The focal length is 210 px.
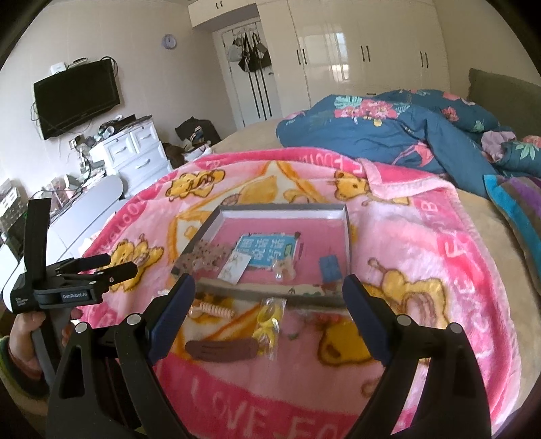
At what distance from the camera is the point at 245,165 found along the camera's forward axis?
0.721 metres

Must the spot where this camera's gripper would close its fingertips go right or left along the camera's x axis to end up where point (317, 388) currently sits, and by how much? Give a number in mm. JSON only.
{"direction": "right", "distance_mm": 57}

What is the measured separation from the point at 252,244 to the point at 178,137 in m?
2.289

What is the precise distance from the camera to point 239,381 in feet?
0.679

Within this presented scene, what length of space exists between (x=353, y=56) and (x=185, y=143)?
7.351ft

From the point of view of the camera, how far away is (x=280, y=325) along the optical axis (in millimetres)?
248

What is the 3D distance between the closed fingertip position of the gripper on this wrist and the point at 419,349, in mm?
97

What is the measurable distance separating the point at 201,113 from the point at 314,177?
2.569 m

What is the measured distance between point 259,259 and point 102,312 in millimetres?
376

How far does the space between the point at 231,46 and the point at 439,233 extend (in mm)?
3655

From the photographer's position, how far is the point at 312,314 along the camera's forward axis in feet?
0.855

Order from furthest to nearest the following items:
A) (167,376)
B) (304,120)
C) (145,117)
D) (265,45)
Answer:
(265,45) > (145,117) > (304,120) > (167,376)

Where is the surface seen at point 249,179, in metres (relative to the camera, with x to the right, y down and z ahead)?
(-0.067, -0.142, 0.678)

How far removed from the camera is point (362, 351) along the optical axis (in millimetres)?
208

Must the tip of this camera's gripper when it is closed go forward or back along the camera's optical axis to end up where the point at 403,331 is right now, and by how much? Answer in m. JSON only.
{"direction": "back", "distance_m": 0.068}

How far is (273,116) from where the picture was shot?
313.8 centimetres

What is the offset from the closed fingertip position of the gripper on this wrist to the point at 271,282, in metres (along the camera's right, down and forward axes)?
(0.002, 0.065, 0.206)

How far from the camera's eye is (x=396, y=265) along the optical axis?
302mm

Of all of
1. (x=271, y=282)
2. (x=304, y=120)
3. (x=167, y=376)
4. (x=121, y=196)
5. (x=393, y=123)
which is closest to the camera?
(x=167, y=376)

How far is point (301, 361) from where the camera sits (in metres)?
0.219

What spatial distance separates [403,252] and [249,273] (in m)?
0.284

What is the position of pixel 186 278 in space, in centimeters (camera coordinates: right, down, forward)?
(-4.3, 3.0, 10.1)

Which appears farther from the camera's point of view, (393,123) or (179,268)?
(393,123)

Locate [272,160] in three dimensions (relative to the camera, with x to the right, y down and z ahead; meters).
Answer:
(0.011, -0.207, 0.684)

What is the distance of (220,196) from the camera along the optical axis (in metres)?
0.618

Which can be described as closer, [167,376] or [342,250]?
[167,376]

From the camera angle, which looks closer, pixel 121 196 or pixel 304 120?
pixel 304 120
